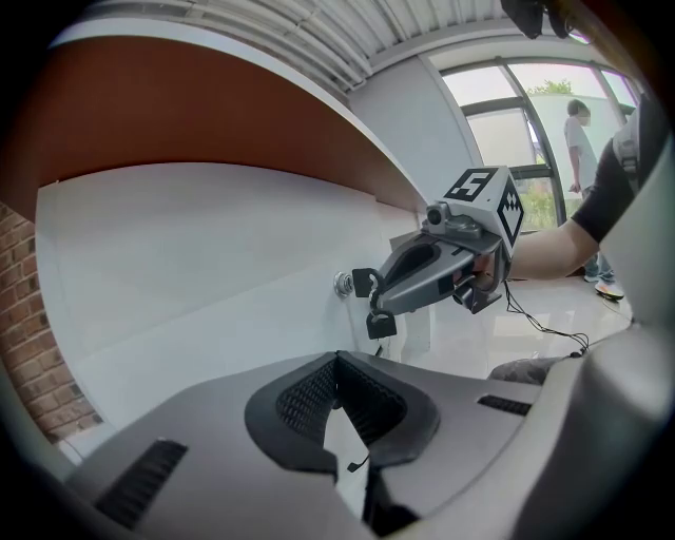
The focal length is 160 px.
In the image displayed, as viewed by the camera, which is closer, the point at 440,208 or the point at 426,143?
the point at 440,208

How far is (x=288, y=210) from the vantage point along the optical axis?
0.382ft

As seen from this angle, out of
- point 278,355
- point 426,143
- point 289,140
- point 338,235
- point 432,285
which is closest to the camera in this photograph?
point 289,140

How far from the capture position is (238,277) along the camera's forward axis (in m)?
0.087

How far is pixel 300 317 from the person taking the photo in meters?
0.121

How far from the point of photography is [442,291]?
0.131 m

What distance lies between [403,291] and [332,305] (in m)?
0.068

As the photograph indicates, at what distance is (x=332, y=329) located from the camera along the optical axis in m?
0.150

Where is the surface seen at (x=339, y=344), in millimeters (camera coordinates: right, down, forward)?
(3, 73, 154)

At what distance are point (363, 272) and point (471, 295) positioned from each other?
13.4cm

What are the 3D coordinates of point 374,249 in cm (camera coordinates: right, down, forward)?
(5.8, -3.5, 23.2)

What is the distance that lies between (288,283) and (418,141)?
6.947ft

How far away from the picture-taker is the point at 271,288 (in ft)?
0.340

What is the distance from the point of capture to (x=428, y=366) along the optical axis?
25.50 inches

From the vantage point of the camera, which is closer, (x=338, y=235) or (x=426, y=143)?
(x=338, y=235)

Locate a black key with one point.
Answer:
(363, 282)

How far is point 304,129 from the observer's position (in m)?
0.072

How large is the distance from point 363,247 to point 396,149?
199.8cm
